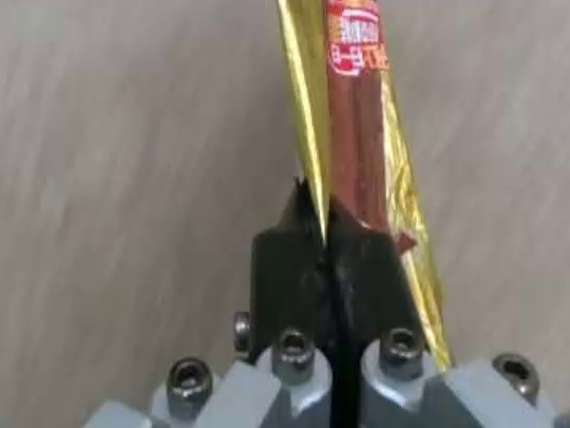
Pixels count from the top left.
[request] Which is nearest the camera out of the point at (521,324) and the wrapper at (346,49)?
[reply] wrapper at (346,49)
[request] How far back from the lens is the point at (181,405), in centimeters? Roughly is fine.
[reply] 8
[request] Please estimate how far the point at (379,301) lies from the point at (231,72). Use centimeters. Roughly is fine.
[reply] 14
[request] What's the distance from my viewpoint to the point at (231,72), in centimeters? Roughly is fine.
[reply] 23
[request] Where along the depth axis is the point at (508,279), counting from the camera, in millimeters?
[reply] 196
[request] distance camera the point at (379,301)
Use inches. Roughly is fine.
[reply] 4
